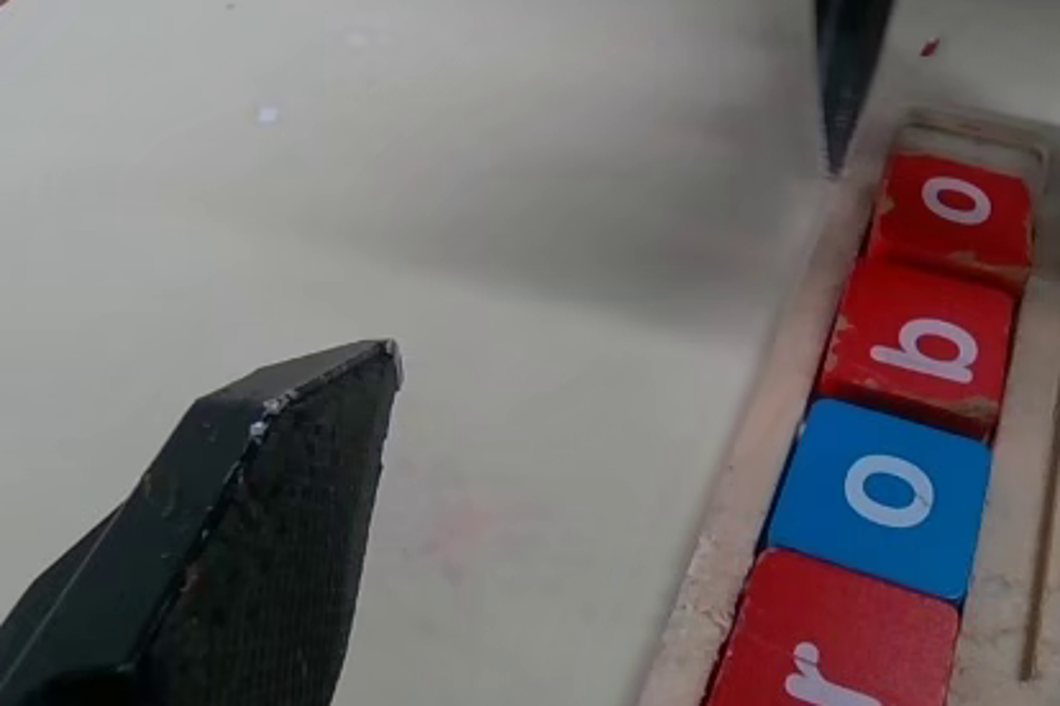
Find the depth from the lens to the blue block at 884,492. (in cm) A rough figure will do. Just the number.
16
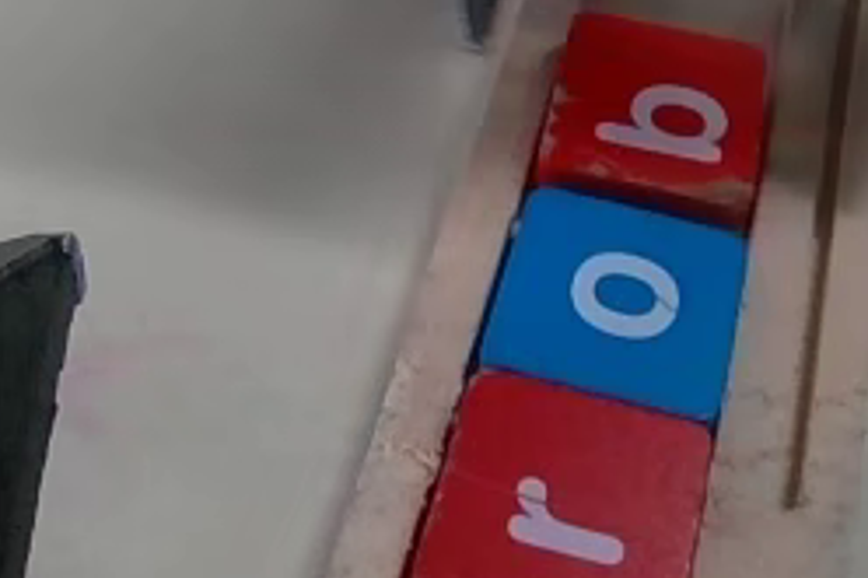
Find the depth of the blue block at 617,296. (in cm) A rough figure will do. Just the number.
18
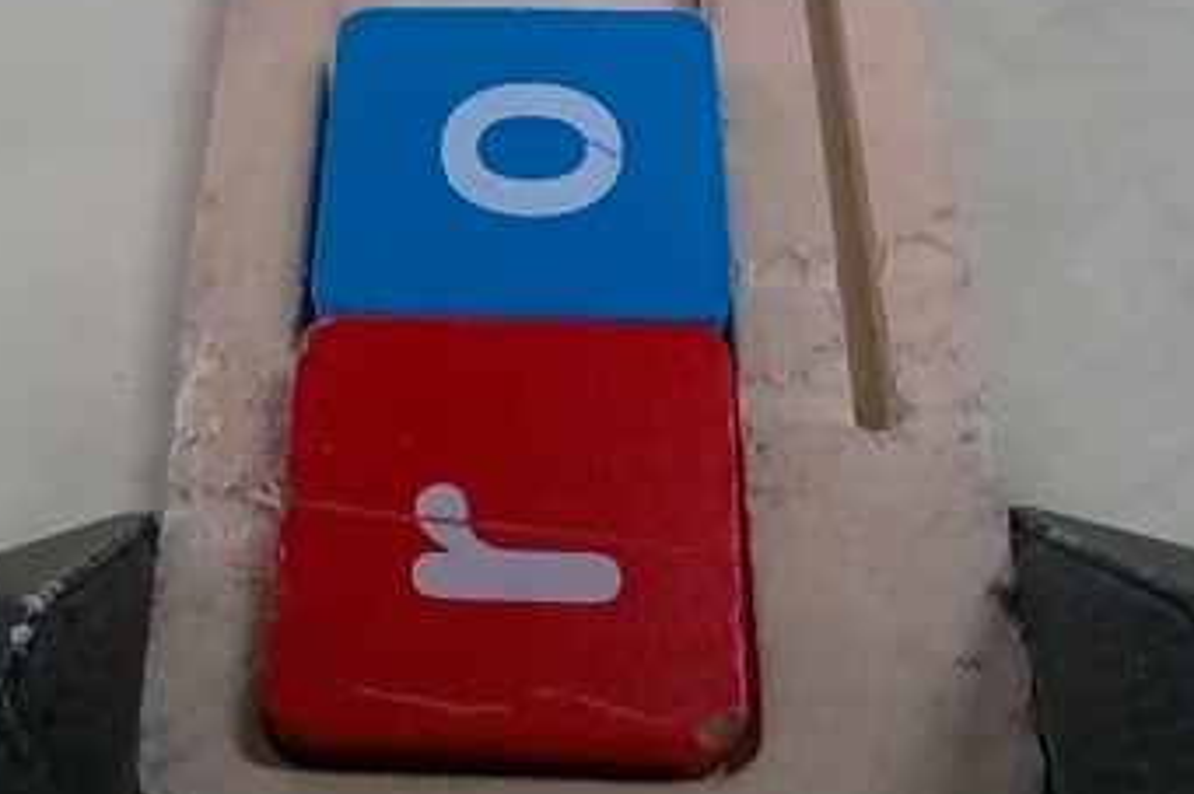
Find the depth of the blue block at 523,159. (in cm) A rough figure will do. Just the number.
11
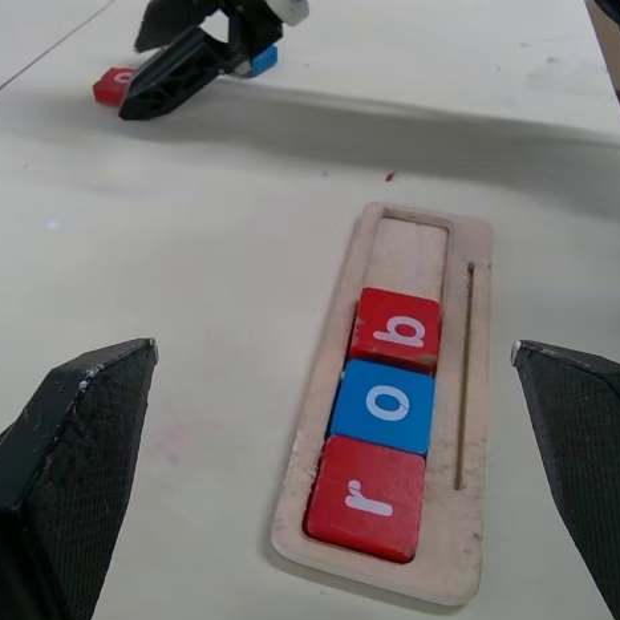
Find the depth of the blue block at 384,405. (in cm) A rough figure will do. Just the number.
17
